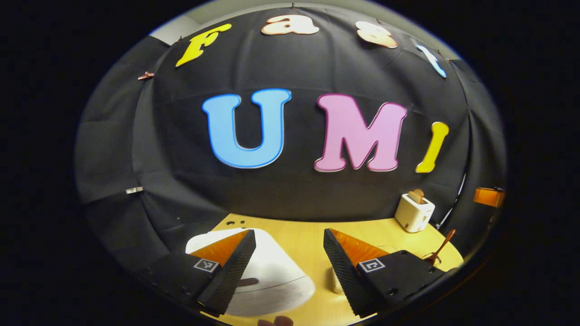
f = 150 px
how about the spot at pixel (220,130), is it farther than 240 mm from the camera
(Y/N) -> Y
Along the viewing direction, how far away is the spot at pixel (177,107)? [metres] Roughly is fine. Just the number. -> 0.45
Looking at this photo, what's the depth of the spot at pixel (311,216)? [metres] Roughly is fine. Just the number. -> 0.61
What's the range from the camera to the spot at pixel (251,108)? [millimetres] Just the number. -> 444
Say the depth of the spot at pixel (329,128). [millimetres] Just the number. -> 444
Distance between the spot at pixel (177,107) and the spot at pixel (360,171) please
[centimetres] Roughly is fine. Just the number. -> 83
